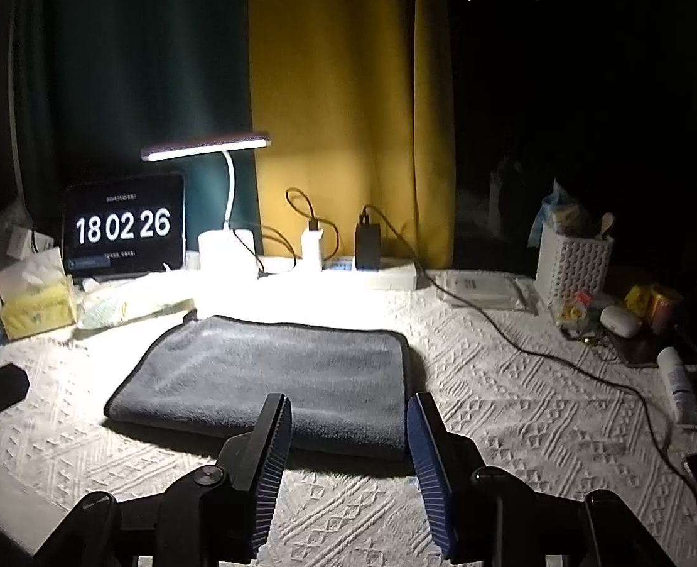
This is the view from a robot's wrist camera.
(1) distance camera the clock screen near (122, 229)
Measure in m. Answer in JSON.
Solution: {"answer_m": 0.597}
(2) From the camera, how far is the surface at (68, 134), in m? Answer in JSON.
Solution: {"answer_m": 0.587}
(3) How far off is the tissue box near (37, 304) from whoever took this picture, in m? Answer in JSON.
Solution: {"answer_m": 0.422}
